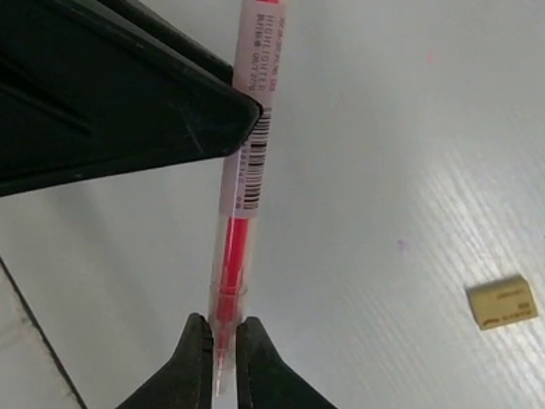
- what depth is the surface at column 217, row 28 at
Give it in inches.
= 13.9
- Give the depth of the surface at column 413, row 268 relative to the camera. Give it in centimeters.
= 33.7
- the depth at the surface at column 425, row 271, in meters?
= 0.336
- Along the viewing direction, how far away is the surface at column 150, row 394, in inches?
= 3.4
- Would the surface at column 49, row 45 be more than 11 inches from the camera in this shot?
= No
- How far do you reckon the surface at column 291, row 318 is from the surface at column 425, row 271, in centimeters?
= 8.9
